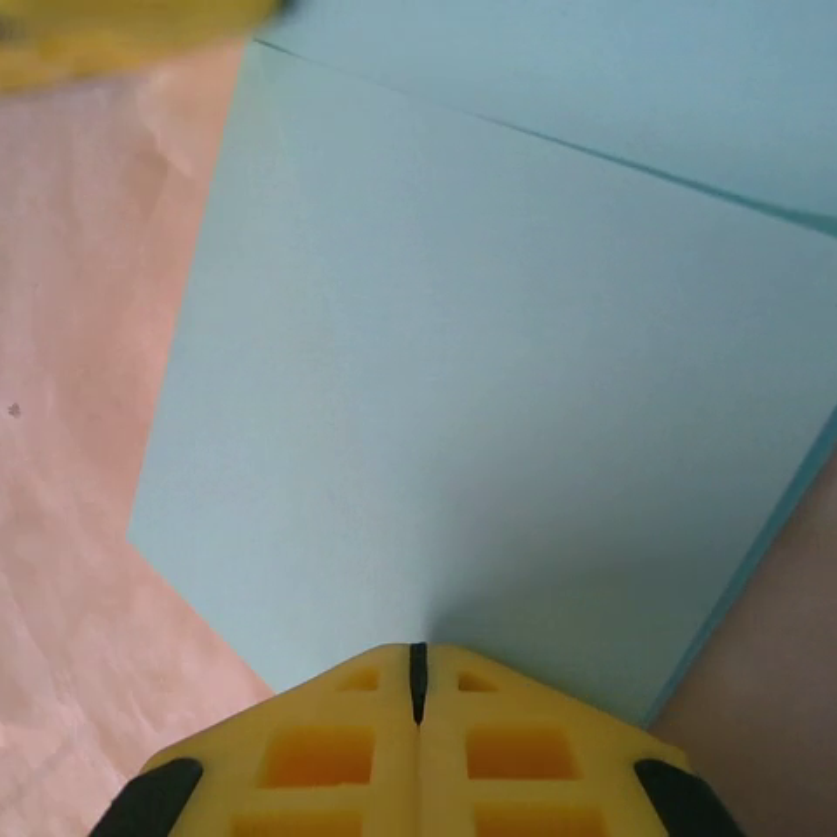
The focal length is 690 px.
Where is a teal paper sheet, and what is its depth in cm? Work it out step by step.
Pixel: (506, 387)
Endpoints: (465, 644), (599, 156)
Span in pixels = √((599 − 465)² + (644 − 156)²) = 506 px
True span ≈ 6.2 cm
Distance = focal length × true span ÷ span in pixels = 690 × 6.2 ÷ 506 = 8.5 cm
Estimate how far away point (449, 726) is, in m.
0.070
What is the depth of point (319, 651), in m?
0.108
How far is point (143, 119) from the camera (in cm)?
11.8
